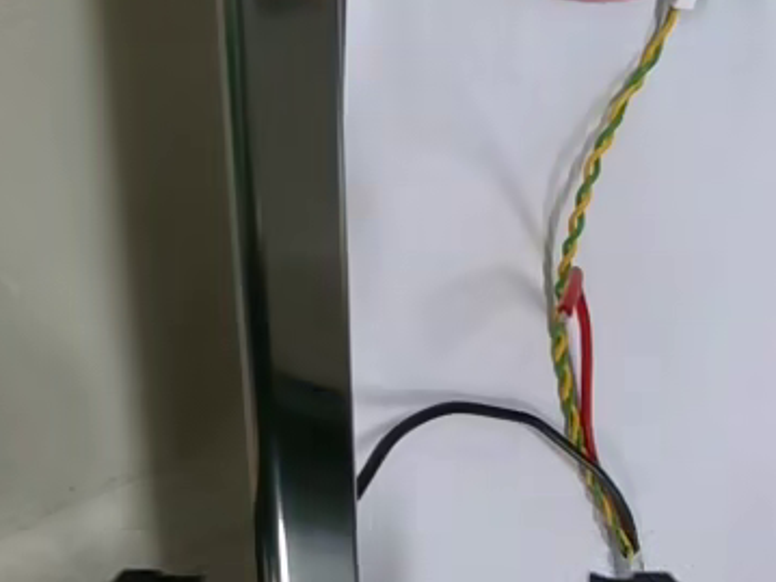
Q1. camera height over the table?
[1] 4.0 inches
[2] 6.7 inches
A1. 1

